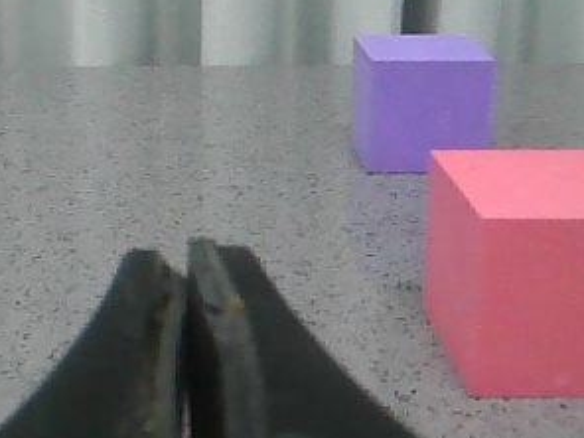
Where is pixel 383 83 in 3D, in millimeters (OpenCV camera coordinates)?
(46, -67, 486)

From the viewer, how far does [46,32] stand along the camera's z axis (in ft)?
2.338

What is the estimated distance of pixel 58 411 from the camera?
0.268ft

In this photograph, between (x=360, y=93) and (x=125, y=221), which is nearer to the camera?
(x=125, y=221)

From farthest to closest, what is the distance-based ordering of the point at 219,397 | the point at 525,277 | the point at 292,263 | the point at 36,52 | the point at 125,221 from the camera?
the point at 36,52
the point at 125,221
the point at 292,263
the point at 525,277
the point at 219,397

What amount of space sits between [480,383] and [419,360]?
25mm

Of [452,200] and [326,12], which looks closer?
[452,200]

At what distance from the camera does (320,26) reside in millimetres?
734

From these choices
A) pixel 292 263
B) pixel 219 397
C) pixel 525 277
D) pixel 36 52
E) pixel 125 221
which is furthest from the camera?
pixel 36 52

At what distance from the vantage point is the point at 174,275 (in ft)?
0.385

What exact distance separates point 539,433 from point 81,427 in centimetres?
25.0

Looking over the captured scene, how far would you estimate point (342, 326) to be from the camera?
359 mm

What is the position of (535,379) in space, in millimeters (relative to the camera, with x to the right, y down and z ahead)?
(75, 49, 323)

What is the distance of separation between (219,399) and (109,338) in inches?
0.48

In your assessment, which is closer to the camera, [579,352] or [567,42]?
[579,352]

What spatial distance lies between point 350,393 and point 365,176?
416 millimetres

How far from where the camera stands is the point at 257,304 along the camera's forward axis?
0.105 meters

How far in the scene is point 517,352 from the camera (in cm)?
31.9

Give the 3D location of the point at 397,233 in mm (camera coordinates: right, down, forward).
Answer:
(46, 6, 435)

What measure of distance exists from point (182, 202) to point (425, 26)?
34.9 cm

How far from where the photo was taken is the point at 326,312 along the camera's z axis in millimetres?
368

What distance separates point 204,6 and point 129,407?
65.2 centimetres

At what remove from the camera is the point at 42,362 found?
32.7 cm
